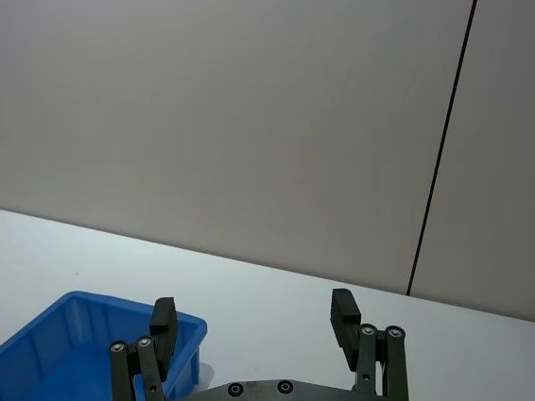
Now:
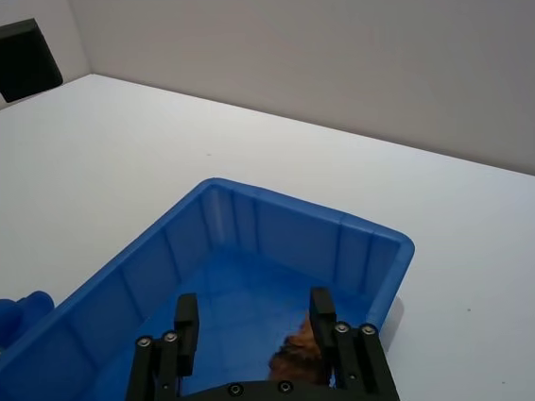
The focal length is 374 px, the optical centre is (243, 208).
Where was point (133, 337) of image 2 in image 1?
out of view
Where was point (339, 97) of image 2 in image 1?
[181, 225]
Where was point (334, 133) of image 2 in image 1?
[178, 251]
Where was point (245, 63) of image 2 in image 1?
[109, 199]
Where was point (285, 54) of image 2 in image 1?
[140, 194]
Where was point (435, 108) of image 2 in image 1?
[243, 232]
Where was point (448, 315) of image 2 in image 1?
[242, 374]
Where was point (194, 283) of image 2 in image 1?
[54, 377]
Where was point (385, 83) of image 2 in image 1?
[210, 216]
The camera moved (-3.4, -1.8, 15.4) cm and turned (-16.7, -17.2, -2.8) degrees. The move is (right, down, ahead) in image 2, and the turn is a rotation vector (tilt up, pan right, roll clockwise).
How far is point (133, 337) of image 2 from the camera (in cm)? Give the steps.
In image 1: out of view, so can't triangulate
Estimated depth ≈ 28.4 cm
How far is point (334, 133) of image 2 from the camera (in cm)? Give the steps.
In image 1: (178, 251)
Lens distortion: small
Corrected for the turn = (178, 251) rotated by (16.7, 17.2, 2.8) degrees = (293, 140)
Parallax in x = 293 - 334 = -41 px
Pixels from centre = 293 - 243 = 50 px
Depth = (focal length · move right - pixels from centre · move ahead) / parallax = (374 · (-3.4) - 50 · 15.4) / (-41) = (-1271.6 - 770) / (-41) = -2041.6 / (-41) = 49.8 cm
